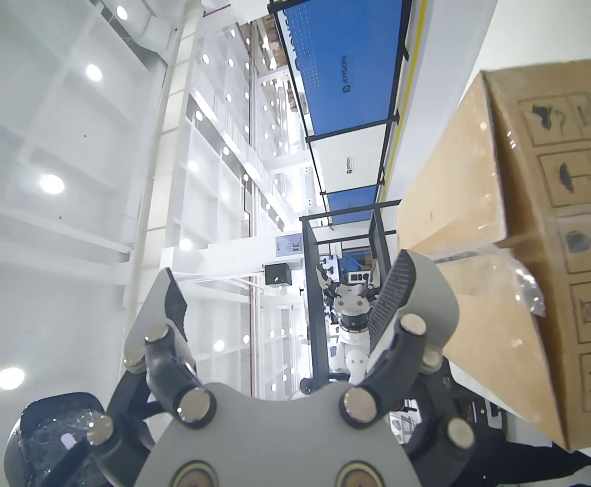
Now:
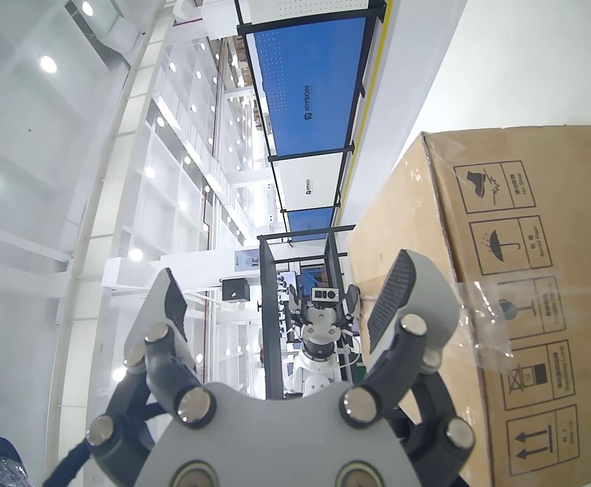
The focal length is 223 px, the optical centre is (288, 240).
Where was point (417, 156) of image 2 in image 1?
[477, 95]
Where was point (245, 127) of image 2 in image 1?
[280, 110]
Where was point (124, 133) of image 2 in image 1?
[168, 131]
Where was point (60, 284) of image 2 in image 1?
[125, 273]
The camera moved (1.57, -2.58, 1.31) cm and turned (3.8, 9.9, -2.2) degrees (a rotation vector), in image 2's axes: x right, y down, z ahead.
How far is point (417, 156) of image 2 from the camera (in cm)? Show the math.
Same point in image 1: (477, 95)
Lens distortion: too large to triangulate
Estimated depth ≈ 15.4 cm
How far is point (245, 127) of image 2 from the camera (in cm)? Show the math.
Same point in image 1: (280, 110)
Lens distortion: small
With the camera's turn undone = (280, 110) rotated by (-3.8, -9.9, 2.2) degrees = (246, 126)
Disparity in x = 246 − 245 = 1 px, too small to triangulate
Estimated depth ≈ 592.2 cm
